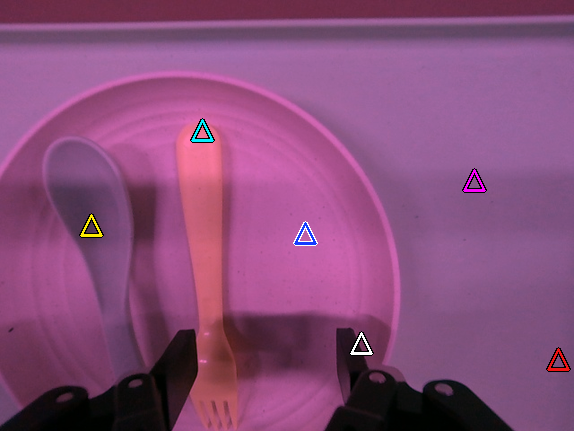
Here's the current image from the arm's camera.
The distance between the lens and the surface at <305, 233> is 17.6 centimetres.
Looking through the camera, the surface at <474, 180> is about 17.1 centimetres away.
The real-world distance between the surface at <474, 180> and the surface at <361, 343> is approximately 9.8 centimetres.
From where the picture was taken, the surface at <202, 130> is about 16.2 centimetres away.
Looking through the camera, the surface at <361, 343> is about 17.1 centimetres away.
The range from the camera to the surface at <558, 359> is 17.8 centimetres.
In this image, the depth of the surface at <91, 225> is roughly 16.3 centimetres.
